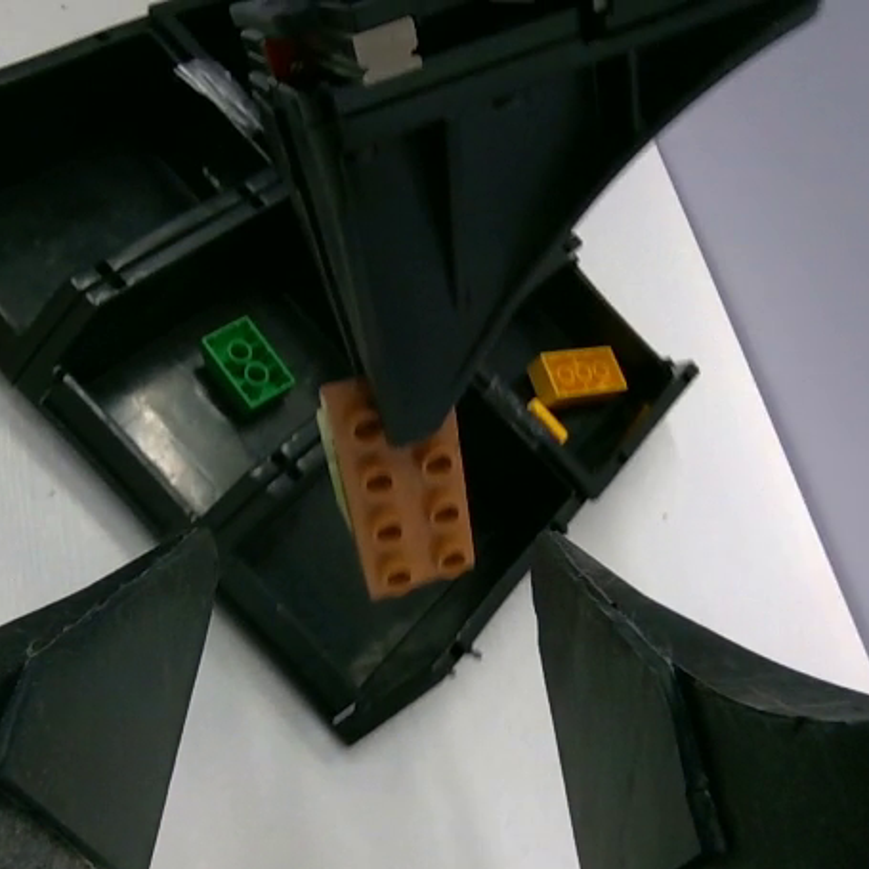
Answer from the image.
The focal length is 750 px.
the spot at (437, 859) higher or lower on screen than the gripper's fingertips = Lower.
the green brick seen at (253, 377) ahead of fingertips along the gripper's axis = 0.224 m.
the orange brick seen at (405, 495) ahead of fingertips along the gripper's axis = 0.034 m.
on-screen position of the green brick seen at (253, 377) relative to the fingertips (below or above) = Above.
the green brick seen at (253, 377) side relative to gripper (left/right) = Left.
